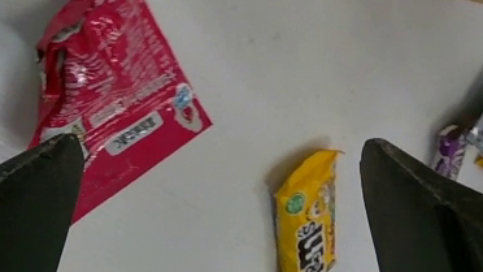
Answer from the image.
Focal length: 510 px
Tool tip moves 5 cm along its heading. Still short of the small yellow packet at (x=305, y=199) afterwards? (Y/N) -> Y
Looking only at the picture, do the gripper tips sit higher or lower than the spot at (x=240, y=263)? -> higher
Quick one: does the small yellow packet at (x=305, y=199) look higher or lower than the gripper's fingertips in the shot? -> lower
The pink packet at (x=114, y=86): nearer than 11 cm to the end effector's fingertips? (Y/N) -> Y
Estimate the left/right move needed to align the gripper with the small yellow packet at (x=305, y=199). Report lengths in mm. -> right by 52 mm
